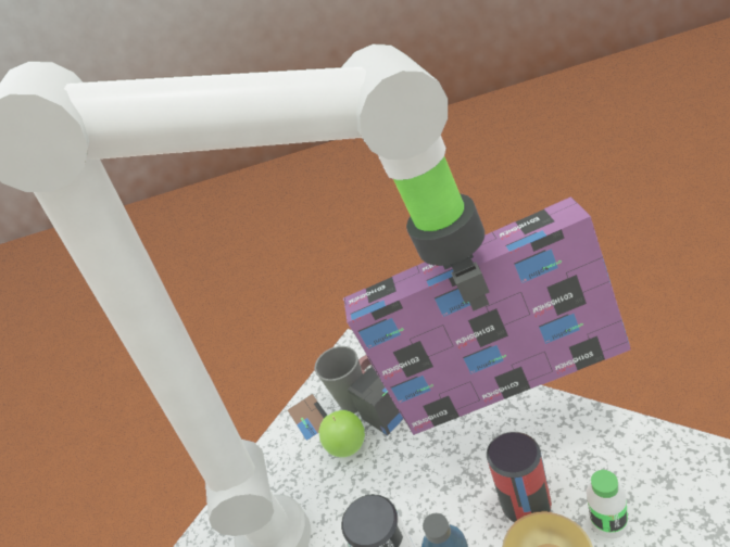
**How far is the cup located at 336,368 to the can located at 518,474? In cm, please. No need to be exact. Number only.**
39

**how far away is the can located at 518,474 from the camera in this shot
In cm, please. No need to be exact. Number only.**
77

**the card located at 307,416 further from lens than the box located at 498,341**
Yes.

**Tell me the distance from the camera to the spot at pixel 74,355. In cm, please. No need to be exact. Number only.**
265

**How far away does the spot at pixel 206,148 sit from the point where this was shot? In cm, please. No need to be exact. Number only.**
56

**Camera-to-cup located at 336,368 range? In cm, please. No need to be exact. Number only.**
108

